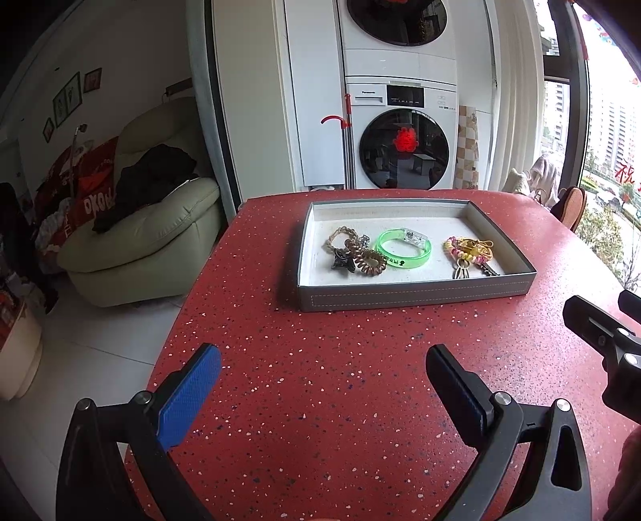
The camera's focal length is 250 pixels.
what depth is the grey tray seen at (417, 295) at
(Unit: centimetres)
24.0
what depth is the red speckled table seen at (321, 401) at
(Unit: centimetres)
18.3
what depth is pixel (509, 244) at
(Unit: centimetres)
27.7
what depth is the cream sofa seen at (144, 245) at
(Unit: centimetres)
78.5
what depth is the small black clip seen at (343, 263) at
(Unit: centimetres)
30.2
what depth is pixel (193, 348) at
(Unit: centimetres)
23.5
